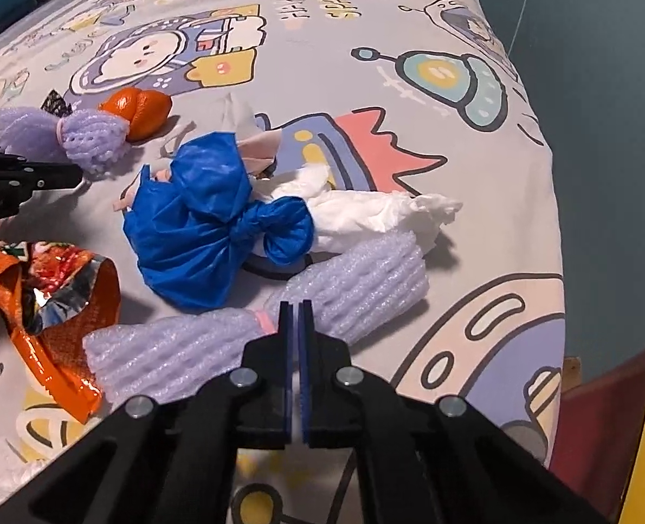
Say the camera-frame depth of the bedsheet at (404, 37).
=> Approx. 320 millimetres
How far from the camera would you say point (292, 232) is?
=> Approx. 135 millimetres
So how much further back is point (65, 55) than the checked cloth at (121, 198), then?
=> I can't spot any checked cloth.
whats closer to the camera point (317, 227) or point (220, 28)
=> Point (317, 227)
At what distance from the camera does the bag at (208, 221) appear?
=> Approx. 130 millimetres
